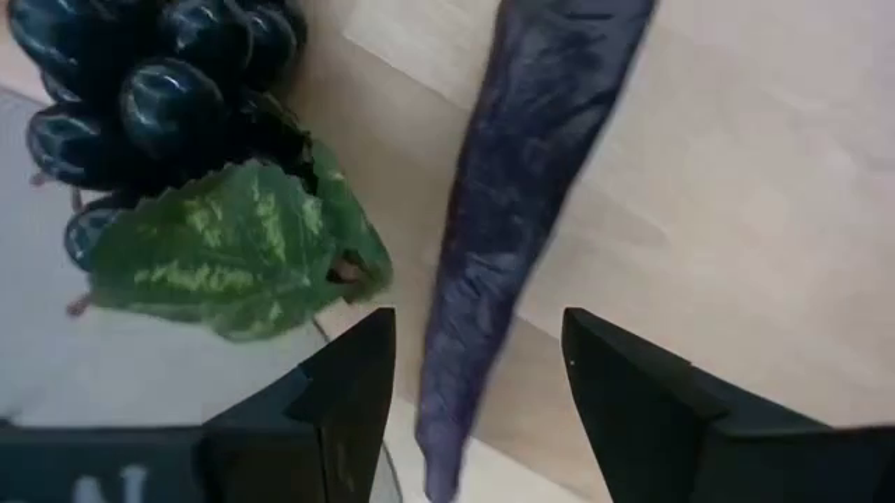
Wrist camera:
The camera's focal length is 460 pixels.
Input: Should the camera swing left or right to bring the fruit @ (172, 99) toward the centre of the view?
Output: left
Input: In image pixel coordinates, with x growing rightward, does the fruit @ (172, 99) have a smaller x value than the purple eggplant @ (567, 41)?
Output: yes
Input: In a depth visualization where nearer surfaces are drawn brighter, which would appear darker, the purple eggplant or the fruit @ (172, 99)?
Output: the purple eggplant
